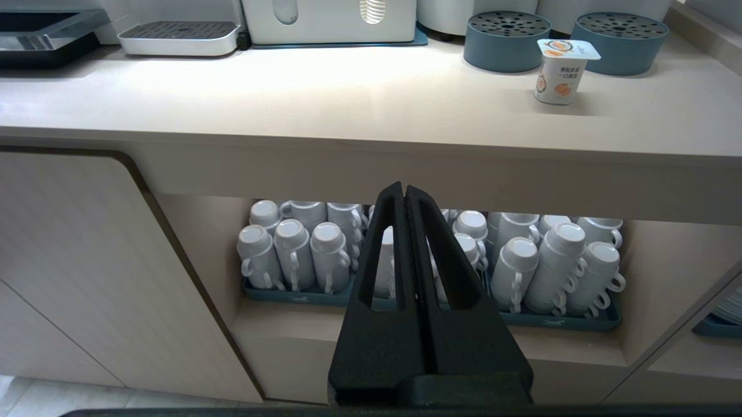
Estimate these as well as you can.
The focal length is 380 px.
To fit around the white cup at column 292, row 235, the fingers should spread 6.6 centimeters.
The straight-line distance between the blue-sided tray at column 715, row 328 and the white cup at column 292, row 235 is 86.8 centimeters.
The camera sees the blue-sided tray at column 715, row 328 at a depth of 75.5 centimeters.
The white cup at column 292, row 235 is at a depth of 75.8 centimeters.
